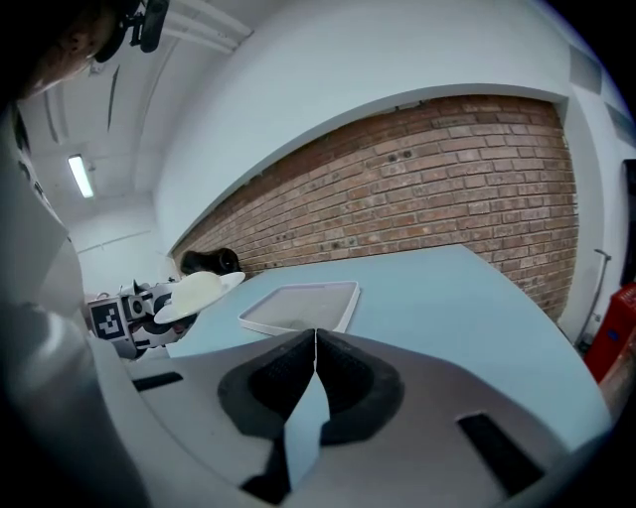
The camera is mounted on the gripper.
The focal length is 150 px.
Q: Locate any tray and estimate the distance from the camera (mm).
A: (298, 309), 401 millimeters
